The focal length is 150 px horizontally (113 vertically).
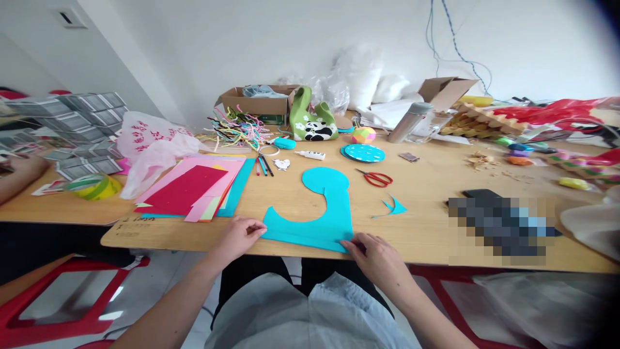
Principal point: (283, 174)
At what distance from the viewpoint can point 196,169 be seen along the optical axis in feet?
1.748

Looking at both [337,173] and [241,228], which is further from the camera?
[337,173]

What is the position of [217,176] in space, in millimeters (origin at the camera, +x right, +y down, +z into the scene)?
(-218, 9, 504)

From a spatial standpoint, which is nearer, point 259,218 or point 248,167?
point 259,218

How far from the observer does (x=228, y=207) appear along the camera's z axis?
1.329ft

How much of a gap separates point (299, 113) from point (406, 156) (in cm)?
49.3

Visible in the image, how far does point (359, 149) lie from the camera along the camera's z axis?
61.2 cm

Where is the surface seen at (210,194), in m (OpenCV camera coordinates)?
(-0.210, 0.079, 0.440)

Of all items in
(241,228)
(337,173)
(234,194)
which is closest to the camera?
(241,228)

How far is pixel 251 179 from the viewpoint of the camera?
1.630 ft

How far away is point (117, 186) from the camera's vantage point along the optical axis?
48.7 cm

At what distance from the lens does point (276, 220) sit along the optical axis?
378 mm

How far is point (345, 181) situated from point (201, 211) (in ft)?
1.417

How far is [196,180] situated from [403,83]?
50.37 inches

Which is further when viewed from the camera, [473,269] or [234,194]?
[473,269]

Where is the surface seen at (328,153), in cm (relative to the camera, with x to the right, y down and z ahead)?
(18.3, -10.8, 61.6)

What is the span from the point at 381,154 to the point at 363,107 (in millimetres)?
617

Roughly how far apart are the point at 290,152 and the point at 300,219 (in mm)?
358

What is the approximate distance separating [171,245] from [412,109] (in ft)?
3.037

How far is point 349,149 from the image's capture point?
2.001ft

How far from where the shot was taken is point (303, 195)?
0.440 metres

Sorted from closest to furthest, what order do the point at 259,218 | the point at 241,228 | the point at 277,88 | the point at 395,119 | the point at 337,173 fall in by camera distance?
the point at 241,228
the point at 259,218
the point at 337,173
the point at 395,119
the point at 277,88

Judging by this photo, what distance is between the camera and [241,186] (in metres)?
0.472
